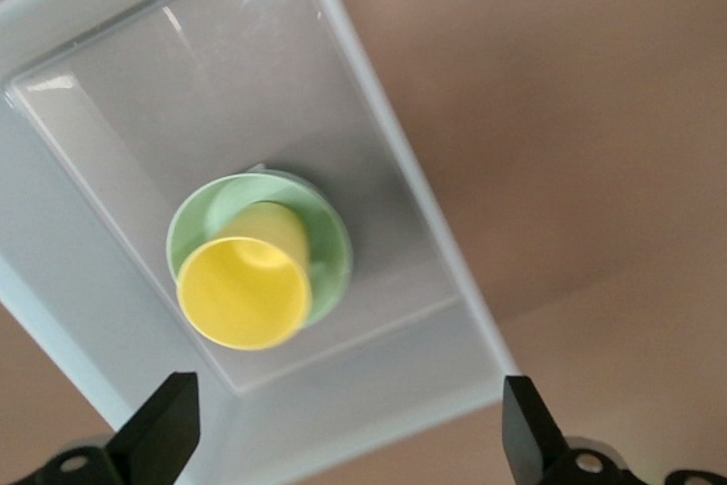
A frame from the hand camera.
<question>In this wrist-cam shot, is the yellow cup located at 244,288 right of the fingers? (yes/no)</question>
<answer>no</answer>
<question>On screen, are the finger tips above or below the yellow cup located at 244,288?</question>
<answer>below</answer>
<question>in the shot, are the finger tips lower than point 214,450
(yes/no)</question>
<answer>no</answer>
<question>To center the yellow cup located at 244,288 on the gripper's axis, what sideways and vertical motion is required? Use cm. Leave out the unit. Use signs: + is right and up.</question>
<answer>[-8.7, -2.2]</answer>
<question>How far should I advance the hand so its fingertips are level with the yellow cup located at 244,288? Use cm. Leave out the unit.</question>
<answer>18.6</answer>
